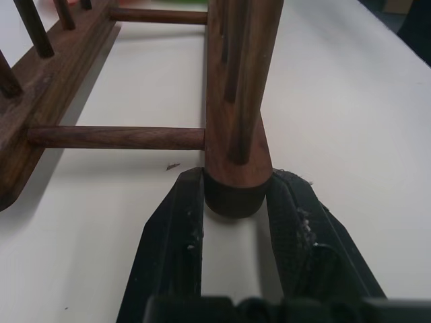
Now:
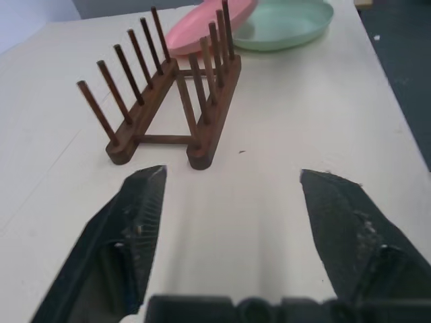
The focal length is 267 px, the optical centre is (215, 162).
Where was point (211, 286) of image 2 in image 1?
out of view
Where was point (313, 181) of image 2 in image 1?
on the gripper
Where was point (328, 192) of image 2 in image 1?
on the gripper
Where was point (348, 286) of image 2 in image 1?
on the gripper
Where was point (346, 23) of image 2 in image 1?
out of view
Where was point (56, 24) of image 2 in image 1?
out of view
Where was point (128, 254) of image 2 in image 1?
on the gripper
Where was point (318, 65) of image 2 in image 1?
hidden
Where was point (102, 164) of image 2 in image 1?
out of view
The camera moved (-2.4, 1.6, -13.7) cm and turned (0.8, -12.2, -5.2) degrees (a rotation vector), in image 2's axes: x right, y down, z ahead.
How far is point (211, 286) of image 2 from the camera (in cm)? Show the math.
In image 1: out of view, so can't triangulate
Estimated depth ≈ 19.8 cm
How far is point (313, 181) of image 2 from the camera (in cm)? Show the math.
In image 1: it moves with the camera, so can't triangulate
Estimated depth ≈ 9.4 cm
